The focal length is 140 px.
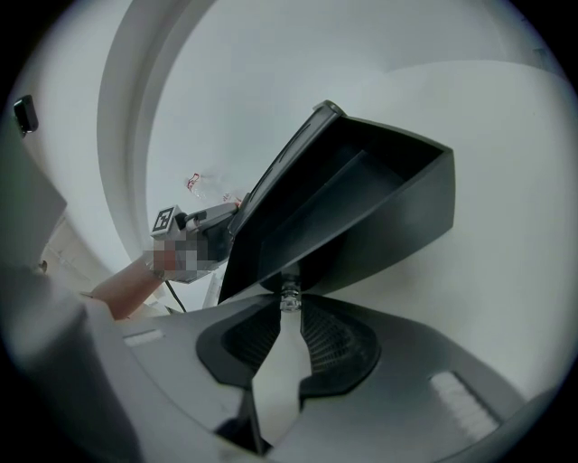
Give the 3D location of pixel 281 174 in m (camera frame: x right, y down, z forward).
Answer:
(-0.011, -0.064, 0.152)

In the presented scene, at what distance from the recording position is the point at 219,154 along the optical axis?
0.404m

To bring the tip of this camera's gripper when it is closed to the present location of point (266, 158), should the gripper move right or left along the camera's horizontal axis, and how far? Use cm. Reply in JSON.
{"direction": "left", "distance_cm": 7.3}

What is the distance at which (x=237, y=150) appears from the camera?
401 mm

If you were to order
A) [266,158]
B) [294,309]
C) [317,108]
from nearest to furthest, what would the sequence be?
[294,309] < [317,108] < [266,158]

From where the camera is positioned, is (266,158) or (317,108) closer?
(317,108)

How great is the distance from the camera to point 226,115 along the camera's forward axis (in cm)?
31.9

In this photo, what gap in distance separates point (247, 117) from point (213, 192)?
29.7 cm

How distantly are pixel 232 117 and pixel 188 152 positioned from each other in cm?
21.3

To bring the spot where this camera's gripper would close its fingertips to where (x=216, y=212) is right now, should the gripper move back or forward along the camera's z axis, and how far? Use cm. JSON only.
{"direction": "forward", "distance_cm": 13.0}

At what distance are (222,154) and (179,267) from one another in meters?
0.382

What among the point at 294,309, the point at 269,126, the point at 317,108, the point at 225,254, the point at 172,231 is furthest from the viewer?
the point at 269,126

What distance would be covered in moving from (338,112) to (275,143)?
343mm

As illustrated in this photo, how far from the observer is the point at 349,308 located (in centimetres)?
7.5

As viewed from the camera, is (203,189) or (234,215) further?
(203,189)

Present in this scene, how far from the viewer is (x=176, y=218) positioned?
0.695ft

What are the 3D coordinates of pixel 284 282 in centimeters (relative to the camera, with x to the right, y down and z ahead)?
(-0.6, 4.4, 10.9)

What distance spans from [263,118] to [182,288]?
156.9cm

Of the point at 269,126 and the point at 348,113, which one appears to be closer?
the point at 348,113

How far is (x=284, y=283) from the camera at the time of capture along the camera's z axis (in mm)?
109

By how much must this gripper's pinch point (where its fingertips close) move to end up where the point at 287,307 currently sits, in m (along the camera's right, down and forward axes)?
(0.005, 0.009, -0.007)

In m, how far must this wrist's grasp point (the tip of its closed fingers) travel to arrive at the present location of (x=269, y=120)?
0.445

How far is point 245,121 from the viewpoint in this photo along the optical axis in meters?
0.339

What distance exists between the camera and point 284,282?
109mm

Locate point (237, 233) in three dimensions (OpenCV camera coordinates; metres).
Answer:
(-0.089, 0.007, 0.218)

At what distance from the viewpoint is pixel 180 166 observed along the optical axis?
420 mm

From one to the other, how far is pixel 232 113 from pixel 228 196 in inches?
11.06
